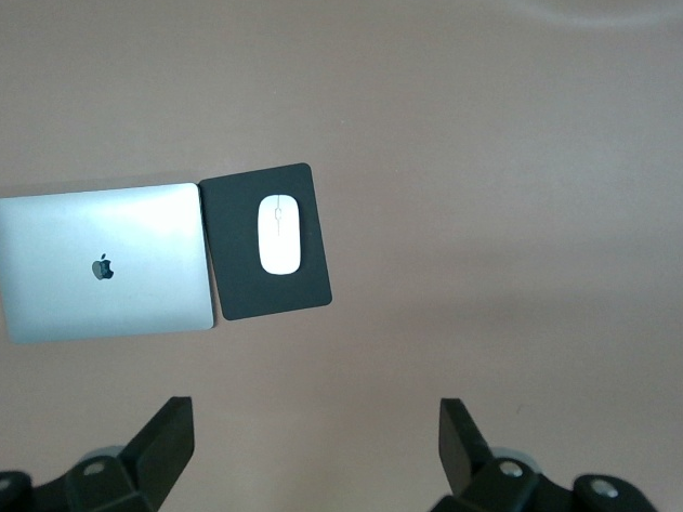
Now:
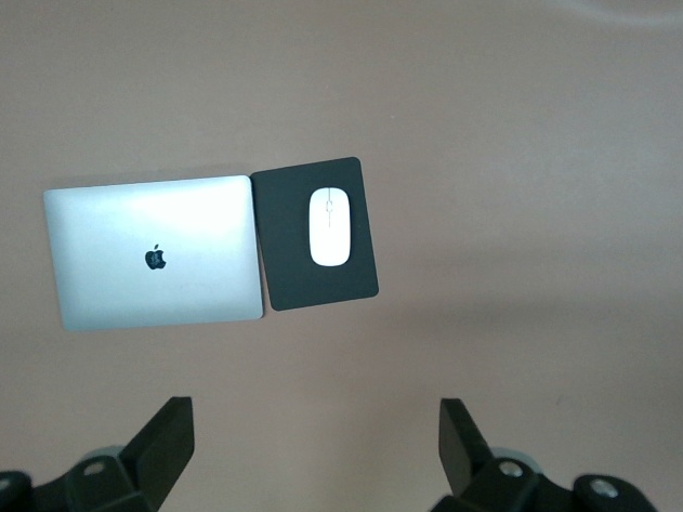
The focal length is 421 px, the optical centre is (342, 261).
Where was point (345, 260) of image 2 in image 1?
[296, 268]
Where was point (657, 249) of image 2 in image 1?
[615, 254]
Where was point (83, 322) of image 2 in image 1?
[31, 333]
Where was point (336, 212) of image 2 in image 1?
[285, 220]
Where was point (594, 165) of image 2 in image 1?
[550, 168]
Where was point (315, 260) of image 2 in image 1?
[266, 268]
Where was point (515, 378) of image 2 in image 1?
[474, 386]
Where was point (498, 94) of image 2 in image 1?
[450, 98]
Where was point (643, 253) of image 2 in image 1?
[601, 258]
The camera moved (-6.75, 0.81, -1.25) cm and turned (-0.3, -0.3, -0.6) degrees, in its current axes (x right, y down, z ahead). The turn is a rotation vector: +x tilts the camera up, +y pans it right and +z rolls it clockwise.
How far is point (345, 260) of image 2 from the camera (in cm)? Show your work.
In image 1: (296, 268)
Lens distortion: small
Without the rotation = (296, 268) rotated by (0.3, 0.3, 0.6) degrees = (298, 265)
Disparity in x = 298 - 345 = -47 px
Pixels from centre = 298 - 342 = -44 px
Depth = (focal length * move right - pixels from centre * move ahead) / disparity = (421 * (-6.75) - (-44) * (-1.25)) / (-47) = (-2841.75 - 55) / (-47) = -2896.75 / (-47) = 61.6 cm
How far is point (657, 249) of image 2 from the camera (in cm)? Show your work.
In image 1: (615, 254)
Lens distortion: small
Without the rotation = (615, 254) rotated by (0.3, 0.3, 0.6) degrees = (618, 255)
Disparity in x = 618 - 657 = -39 px
Pixels from centre = 618 - 342 = 276 px
Depth = (focal length * move right - pixels from centre * move ahead) / disparity = (421 * (-6.75) - 276 * (-1.25)) / (-39) = (-2841.75 - (-345)) / (-39) = -2496.75 / (-39) = 64.0 cm
